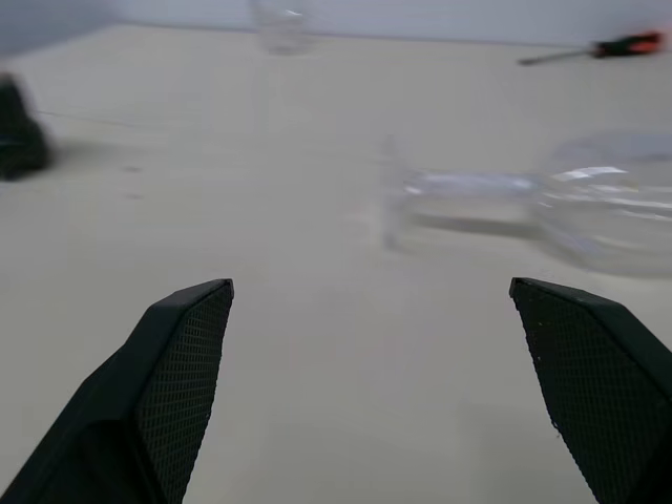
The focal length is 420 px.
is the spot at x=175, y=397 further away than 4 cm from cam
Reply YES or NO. YES.
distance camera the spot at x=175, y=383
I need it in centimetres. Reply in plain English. Its depth is about 6.7 cm.
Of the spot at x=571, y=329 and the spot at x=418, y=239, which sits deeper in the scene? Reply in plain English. The spot at x=418, y=239, I'd say.
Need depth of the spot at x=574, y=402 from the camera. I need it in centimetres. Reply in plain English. It's roughly 7.7 cm from the lens.
